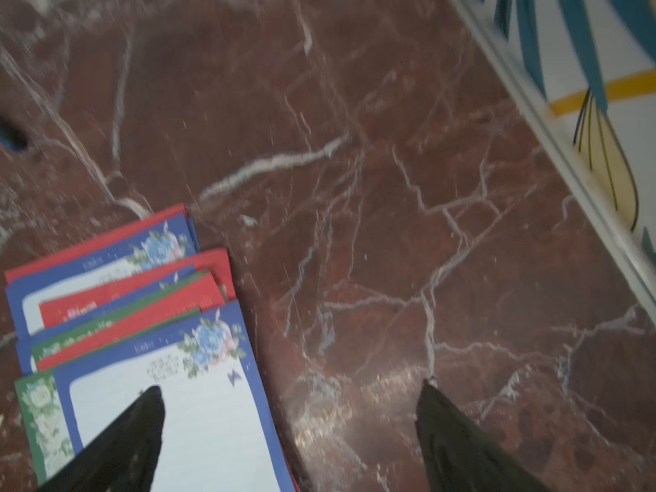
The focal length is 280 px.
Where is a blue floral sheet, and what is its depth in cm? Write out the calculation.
Location: (165, 243)
Opposite edges: (12, 314), (191, 224)
Size in pixels = √((191 - 12)² + (314 - 224)²) = 200 px
Actual size ≈ 17.5 cm
Depth = focal length · actual size / size in pixels = 280 · 17.5 / 200 = 24.5 cm
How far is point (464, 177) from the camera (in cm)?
21.5
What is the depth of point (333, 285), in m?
0.220
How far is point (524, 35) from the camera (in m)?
0.227
